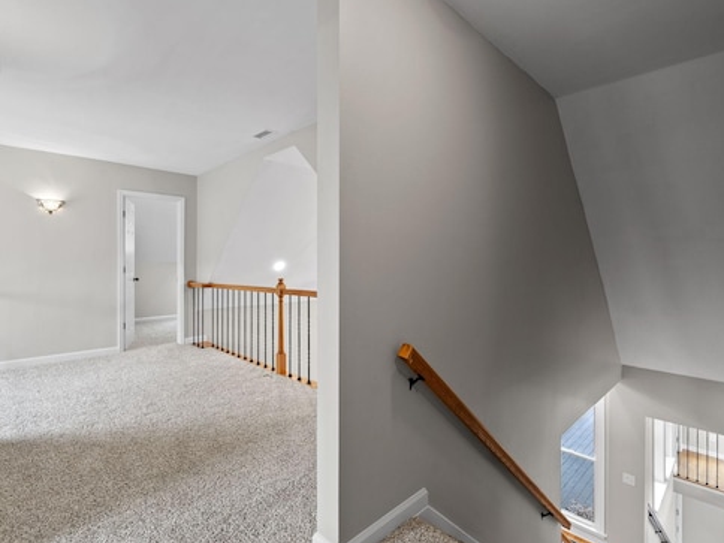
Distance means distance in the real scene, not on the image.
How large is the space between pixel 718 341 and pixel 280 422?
4104 millimetres

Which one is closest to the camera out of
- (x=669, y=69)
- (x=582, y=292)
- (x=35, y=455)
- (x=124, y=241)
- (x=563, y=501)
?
(x=35, y=455)

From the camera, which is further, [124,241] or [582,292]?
[124,241]

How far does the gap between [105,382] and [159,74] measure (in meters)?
2.84

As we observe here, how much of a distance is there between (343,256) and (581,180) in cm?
287

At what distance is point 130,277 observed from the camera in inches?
202

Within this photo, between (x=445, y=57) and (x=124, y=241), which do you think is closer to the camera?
(x=445, y=57)

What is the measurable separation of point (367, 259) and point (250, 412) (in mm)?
2003

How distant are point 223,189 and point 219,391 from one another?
8.73 ft

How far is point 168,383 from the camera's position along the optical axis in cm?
369

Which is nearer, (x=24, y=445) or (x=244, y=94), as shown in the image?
(x=24, y=445)

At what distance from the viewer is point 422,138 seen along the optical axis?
6.55 feet

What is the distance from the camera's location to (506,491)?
2.91 meters

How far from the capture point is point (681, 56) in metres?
2.64

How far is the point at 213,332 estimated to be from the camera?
558 centimetres

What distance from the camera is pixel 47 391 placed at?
342cm

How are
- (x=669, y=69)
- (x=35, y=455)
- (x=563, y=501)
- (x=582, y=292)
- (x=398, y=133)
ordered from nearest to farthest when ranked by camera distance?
(x=398, y=133) → (x=35, y=455) → (x=669, y=69) → (x=582, y=292) → (x=563, y=501)

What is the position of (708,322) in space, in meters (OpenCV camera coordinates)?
(3.12, 0.45, 3.89)

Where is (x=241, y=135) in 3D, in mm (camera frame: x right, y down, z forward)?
(-1244, -1397, 3983)

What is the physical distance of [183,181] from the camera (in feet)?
17.6

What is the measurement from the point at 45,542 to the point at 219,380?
7.28ft

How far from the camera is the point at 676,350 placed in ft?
14.5

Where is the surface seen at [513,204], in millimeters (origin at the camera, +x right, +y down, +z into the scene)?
(1017, -461, 2787)
